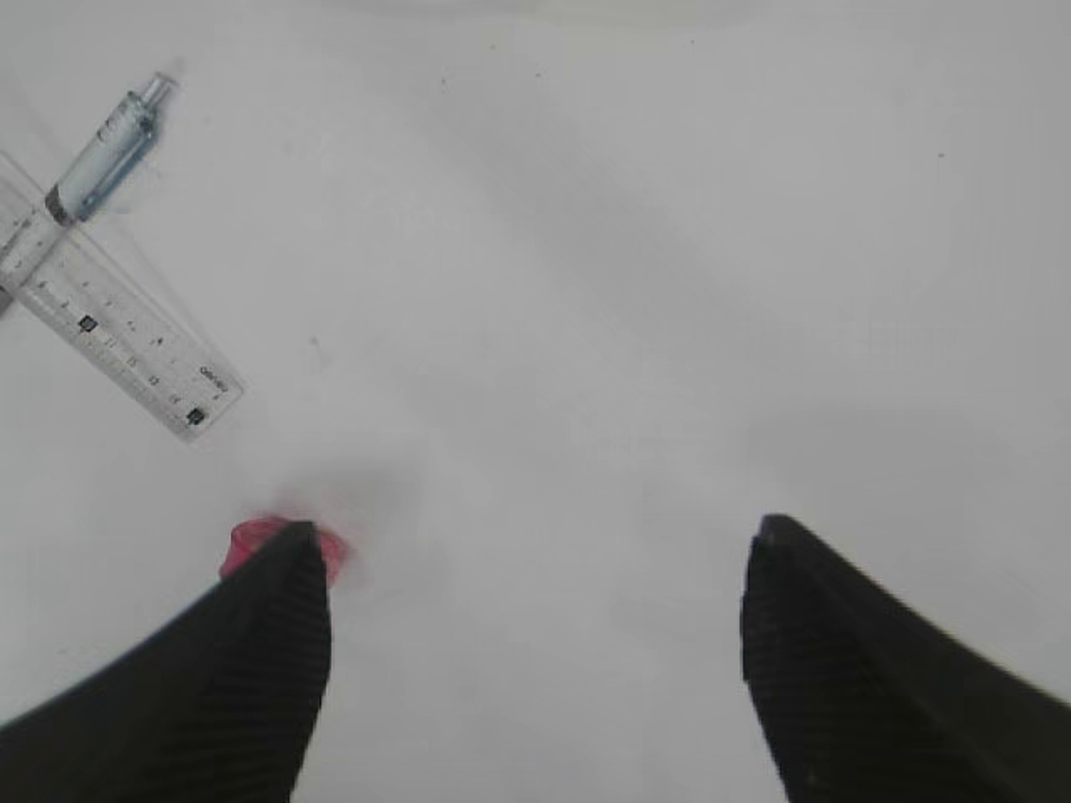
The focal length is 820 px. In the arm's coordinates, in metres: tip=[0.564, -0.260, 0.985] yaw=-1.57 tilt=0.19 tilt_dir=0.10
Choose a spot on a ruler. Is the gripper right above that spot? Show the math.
Ruler: at (76, 291)
Spot straight below the gripper: (530, 317)
Error right in the image ≈ -0.167 m
Error up in the image ≈ 0.009 m
Image right, in the arm's axes = (cos(yaw), sin(yaw)) = (cos(-1.57), sin(-1.57)) = (0.001, -1.000)
Image up, in the arm's axes = (-sin(yaw), cos(yaw)) = (1.000, 0.001)
Move = error right · image right + error up · image up = -0.167 · (0.001, -1.000) + 0.009 · (1.000, 0.001) = (0.009, 0.167) m
Goal = tip + move = (0.564, -0.260) + (0.009, 0.167) = (0.573, -0.093) m
Length of the move = √(0.009² + 0.167²) = 0.167 m
Lined up (within 0.02 m)? 0.167 ≥ 0.02, so no
